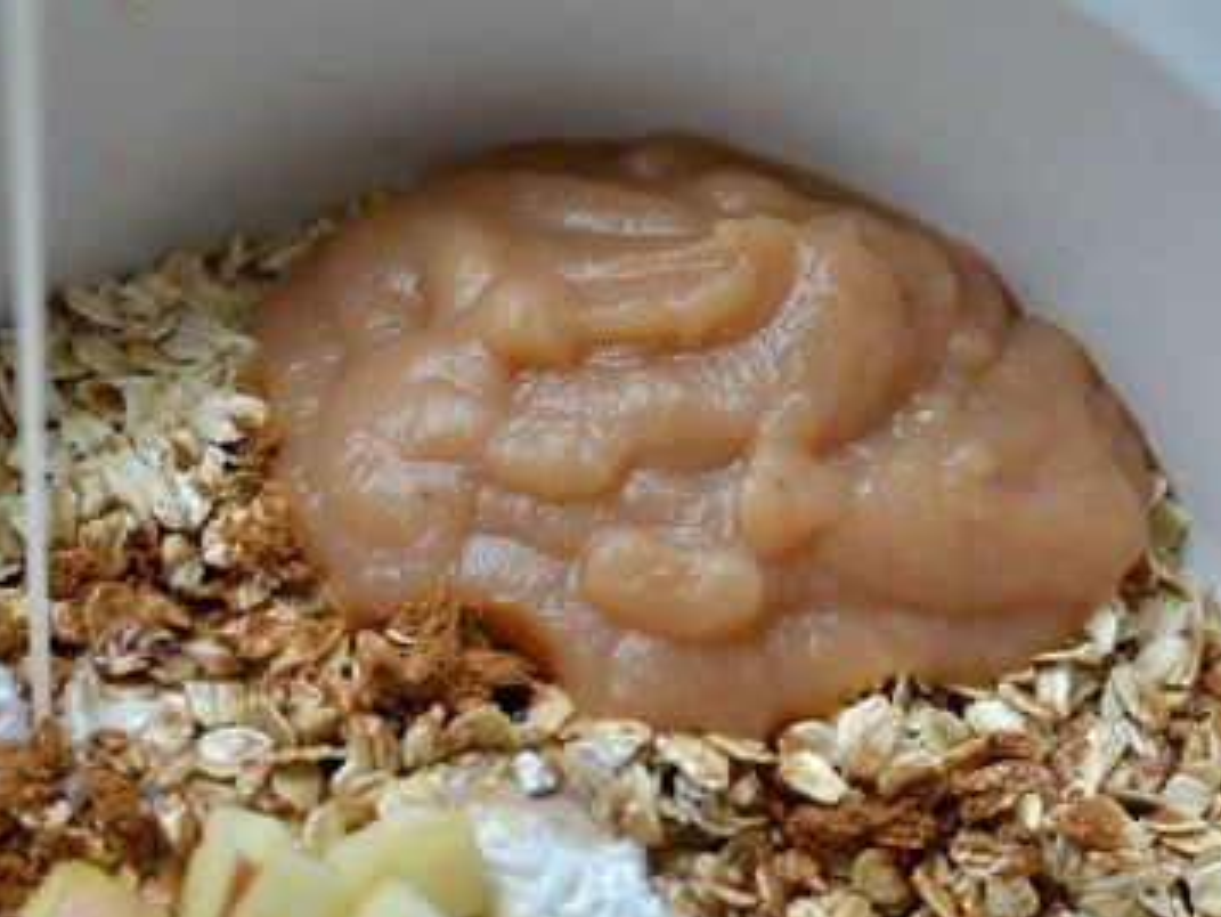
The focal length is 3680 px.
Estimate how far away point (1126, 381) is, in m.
0.40
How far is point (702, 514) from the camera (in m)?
0.38
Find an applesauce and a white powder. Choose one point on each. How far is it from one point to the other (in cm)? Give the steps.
Applesauce: at (699, 432), depth: about 38.3 cm
White powder: at (572, 908), depth: about 36.4 cm
Difference in the image plane: about 5.0 cm
Depth difference = 38.3 - 36.4 = 1.9 cm
Straight-line distance = sqrt(difference in the image plane^2 + depth difference^2) = sqrt(5.0^2 + 1.9^2) = 5.3 cm
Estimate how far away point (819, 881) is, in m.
0.37
